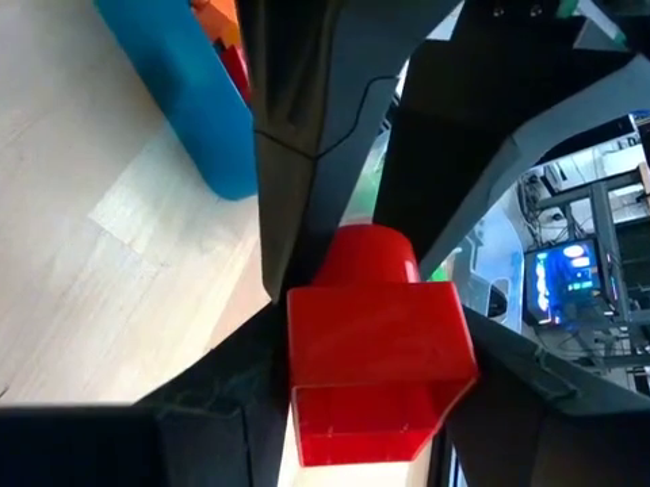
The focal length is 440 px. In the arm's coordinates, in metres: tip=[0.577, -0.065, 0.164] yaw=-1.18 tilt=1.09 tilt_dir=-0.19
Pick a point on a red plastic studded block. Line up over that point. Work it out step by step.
Red plastic studded block: pixel (381, 345)
Where the gripper would land: (86, 387)
Error right in the image ~ -0.021 m (as if seen from straight overhead; perspective puts the point's pixel right of the landing spot)
Error up in the image ~ -0.015 m (as if seen from straight overhead; perspective puts the point's pixel above the landing spot)
Image right, in the arm's axes = (cos(yaw), sin(yaw)) = (cos(-1.18), sin(-1.18)) = (0.381, -0.925)
Image up, in the arm's axes = (-sin(yaw), cos(yaw)) = (0.925, 0.381)
Move = error right * image right + error up * image up = -0.021 * (0.381, -0.925) + (-0.015) * (0.925, 0.381) = (-0.022, 0.014) m
Goal = tip + move = (0.577, -0.065) + (-0.022, 0.014) = (0.555, -0.051) m
Distance to move = sqrt((-0.022)**2 + 0.014**2) = 0.026 m
Lined up before moving (within 0.02 m)? 0.026 >= 0.02, so no
